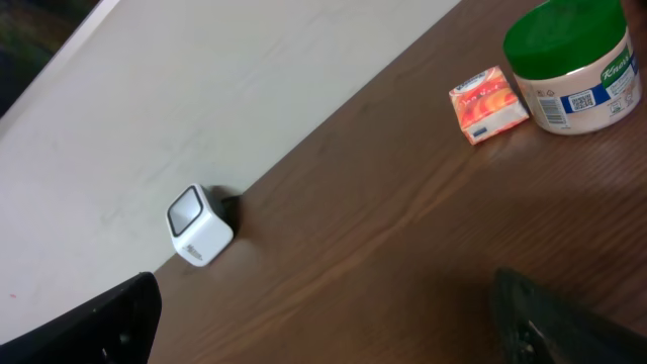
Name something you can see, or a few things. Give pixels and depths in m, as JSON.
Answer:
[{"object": "barcode", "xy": [553, 111], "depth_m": 0.241}]

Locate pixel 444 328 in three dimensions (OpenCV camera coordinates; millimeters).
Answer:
(84, 101, 222)

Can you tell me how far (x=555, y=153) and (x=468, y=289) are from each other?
0.126 m

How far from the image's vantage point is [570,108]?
0.232 m

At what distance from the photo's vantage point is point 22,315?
2.289 feet

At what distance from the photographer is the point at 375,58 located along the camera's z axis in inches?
22.17

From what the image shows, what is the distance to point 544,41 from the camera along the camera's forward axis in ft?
0.713

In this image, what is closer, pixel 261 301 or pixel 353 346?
pixel 353 346

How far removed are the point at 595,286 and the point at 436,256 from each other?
10.2 centimetres

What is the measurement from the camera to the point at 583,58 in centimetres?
20.7

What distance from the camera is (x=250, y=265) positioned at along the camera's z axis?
445mm

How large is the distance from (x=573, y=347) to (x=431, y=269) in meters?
0.200

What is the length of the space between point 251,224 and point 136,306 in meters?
0.446

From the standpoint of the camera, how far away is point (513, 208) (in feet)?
0.800

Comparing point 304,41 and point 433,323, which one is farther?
point 304,41

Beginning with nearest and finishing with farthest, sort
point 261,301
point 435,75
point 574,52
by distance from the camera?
point 574,52
point 261,301
point 435,75

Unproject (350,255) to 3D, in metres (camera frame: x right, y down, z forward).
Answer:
(0.030, 0.075, 0.329)

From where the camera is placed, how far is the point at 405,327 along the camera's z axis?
0.241 m
